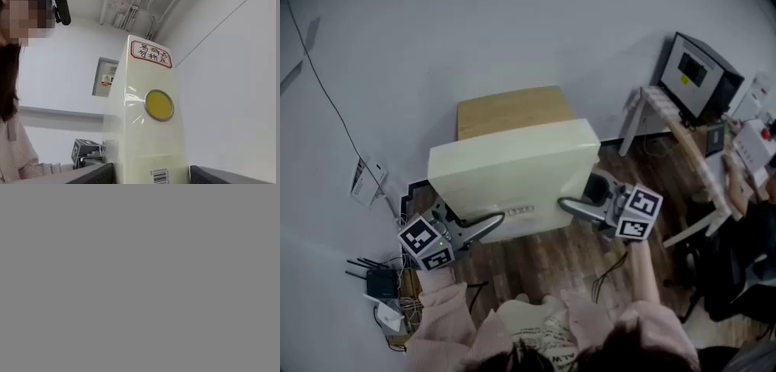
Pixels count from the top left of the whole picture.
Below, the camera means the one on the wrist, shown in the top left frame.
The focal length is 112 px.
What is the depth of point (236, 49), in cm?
68.4
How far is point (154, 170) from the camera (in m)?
0.086
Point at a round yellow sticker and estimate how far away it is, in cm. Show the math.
Location: (158, 104)
Endpoints: (159, 89), (159, 121)
Span in pixels = 121 - 89 = 32 px
Real span: about 2.9 cm
Distance = focal length * real span / span in pixels = 112 * 2.9 / 32 = 10.2 cm
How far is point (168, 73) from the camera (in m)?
0.109
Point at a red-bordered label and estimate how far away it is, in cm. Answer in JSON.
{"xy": [152, 52], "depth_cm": 10.7}
